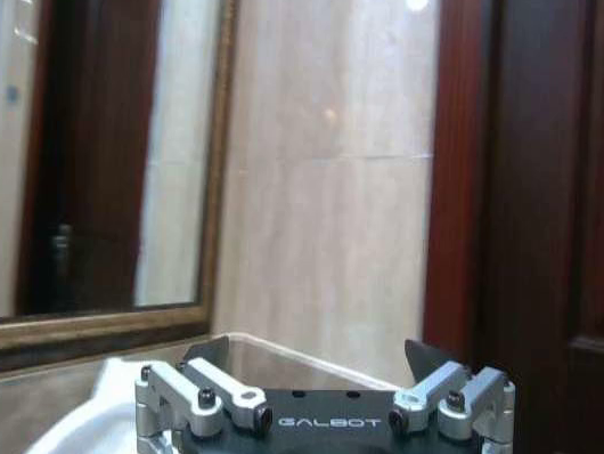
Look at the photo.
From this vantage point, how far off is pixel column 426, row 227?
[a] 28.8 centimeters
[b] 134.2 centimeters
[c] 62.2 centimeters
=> c
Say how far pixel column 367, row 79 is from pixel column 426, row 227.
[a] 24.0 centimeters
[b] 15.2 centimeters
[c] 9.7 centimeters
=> a
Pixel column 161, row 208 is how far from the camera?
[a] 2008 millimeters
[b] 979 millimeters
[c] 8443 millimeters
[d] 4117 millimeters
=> b
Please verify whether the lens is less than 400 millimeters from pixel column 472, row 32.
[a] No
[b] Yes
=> a
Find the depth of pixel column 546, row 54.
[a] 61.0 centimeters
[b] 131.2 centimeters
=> a
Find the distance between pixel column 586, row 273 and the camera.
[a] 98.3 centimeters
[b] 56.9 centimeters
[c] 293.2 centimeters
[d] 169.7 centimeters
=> b
